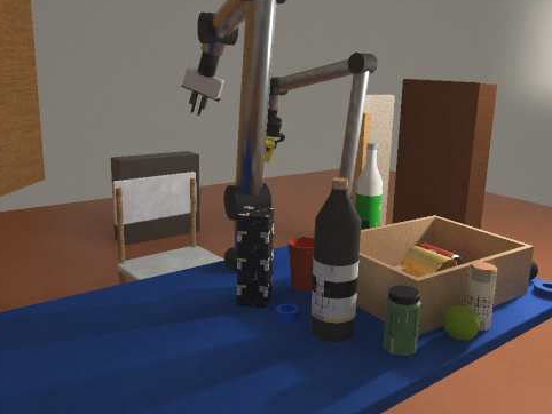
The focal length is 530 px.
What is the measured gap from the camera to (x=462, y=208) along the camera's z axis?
278.1 cm

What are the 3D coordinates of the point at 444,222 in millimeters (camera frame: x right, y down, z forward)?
(462, 43, 1416)

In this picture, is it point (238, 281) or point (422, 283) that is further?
point (238, 281)

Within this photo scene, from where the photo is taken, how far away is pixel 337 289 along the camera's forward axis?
989 mm

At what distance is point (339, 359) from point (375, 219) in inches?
26.53

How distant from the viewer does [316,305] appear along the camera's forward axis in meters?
1.019

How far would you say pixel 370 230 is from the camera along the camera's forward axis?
1.312 meters

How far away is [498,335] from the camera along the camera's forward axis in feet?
3.437

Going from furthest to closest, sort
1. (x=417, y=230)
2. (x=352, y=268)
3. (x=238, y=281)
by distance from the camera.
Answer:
1. (x=417, y=230)
2. (x=238, y=281)
3. (x=352, y=268)

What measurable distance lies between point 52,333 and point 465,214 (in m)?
2.261

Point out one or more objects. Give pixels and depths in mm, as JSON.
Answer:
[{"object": "bottle", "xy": [336, 265], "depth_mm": 977}, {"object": "can", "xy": [481, 292], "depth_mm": 1036}, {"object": "box", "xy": [254, 256], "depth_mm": 1127}]

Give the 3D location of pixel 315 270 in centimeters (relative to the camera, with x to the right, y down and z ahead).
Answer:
(7.7, 12.2, 100.8)

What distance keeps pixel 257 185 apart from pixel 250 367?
0.507 meters

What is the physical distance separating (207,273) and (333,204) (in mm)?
491

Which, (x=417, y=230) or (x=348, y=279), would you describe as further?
(x=417, y=230)

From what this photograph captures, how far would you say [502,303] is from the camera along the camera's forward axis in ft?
3.902

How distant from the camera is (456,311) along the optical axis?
1014 mm

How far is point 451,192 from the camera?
282.0 cm
